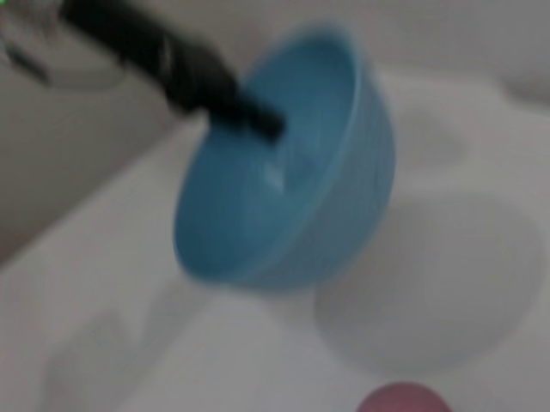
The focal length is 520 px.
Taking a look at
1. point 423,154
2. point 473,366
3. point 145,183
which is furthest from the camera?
point 145,183

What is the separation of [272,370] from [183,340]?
9.4cm

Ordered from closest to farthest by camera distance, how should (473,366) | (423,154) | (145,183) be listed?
(473,366) → (423,154) → (145,183)

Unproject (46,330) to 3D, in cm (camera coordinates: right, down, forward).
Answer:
(-22.6, 12.0, 50.8)

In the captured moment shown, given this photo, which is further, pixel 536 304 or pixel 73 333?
pixel 73 333

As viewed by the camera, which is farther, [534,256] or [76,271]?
[76,271]

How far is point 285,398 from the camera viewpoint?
0.331 meters

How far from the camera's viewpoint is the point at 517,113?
428 mm

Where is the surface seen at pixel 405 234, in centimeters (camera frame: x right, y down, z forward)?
(9.3, 2.1, 38.9)

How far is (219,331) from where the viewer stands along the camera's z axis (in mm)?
402

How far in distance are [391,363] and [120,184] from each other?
18.48 inches

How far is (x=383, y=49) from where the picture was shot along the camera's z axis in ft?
1.858

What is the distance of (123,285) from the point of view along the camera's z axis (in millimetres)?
506

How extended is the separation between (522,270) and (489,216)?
0.053m

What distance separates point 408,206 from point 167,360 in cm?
22.3

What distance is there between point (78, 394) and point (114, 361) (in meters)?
0.036

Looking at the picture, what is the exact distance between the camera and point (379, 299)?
1.167 feet

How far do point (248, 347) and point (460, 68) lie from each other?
1.074 feet

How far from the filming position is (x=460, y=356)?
30.0cm

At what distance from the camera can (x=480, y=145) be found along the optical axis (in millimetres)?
421

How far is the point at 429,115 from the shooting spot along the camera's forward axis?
48.4cm

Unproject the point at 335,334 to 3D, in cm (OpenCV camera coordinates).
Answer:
(3.7, 8.5, 35.0)

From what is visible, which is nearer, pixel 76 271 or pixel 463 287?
pixel 463 287
